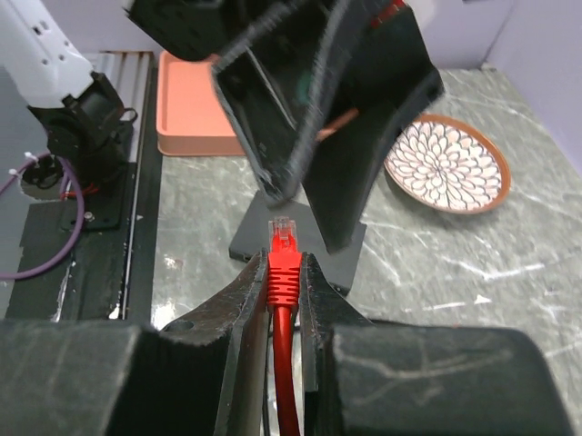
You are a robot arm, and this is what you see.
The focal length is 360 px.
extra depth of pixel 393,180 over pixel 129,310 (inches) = 6.0
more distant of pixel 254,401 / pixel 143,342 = pixel 254,401
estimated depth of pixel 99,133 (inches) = 16.3
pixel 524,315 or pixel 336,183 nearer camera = pixel 336,183
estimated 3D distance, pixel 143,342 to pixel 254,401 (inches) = 2.6
